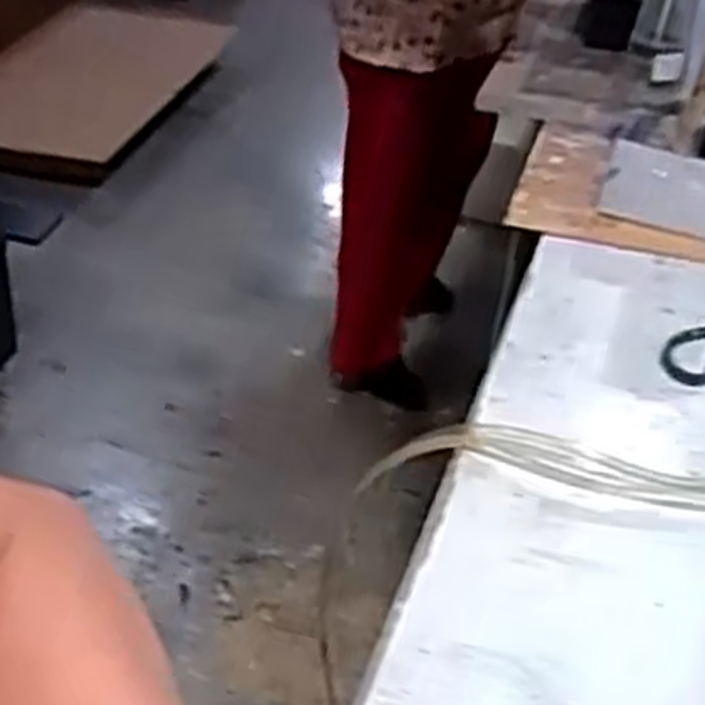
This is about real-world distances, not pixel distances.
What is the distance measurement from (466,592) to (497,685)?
0.086m

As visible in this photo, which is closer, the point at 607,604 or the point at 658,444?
the point at 607,604

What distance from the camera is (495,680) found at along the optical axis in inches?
27.05

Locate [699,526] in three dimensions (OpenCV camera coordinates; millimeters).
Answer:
(247, 127, 833)

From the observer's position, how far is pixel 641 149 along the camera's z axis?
3.978 feet

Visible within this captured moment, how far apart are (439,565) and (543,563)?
0.071 m

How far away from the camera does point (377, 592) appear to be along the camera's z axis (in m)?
1.970

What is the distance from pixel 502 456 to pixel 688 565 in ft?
0.533

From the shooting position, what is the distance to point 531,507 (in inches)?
33.20

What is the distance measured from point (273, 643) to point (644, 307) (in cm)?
103.8

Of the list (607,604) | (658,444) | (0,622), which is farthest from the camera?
(658,444)

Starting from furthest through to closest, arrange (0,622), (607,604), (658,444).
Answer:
(658,444), (607,604), (0,622)

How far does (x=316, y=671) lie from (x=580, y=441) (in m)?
1.071

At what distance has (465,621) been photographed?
0.733 m

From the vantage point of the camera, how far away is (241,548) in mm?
2055

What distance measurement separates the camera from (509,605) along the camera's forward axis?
74.9 cm

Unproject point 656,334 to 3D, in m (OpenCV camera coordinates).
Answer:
(0.268, -0.011, 1.057)

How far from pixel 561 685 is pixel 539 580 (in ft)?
0.334

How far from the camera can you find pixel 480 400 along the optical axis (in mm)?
945

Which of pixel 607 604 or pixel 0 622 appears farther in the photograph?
pixel 607 604

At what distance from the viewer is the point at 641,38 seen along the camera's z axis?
1.668 metres

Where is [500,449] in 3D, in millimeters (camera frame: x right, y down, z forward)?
(113, 77, 890)
